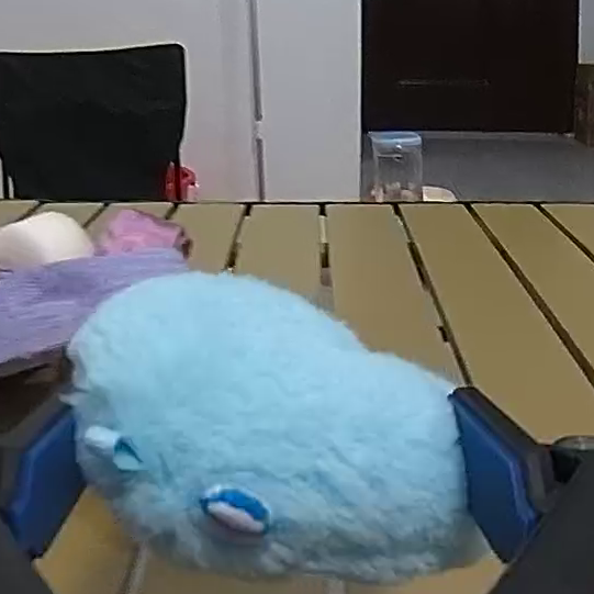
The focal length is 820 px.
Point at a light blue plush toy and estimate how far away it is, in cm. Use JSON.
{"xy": [261, 454], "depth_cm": 11.6}
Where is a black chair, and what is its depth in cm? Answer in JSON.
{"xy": [86, 120], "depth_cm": 139.6}
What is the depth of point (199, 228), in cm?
61.4
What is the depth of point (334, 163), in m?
1.883
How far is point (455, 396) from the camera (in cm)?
13.0
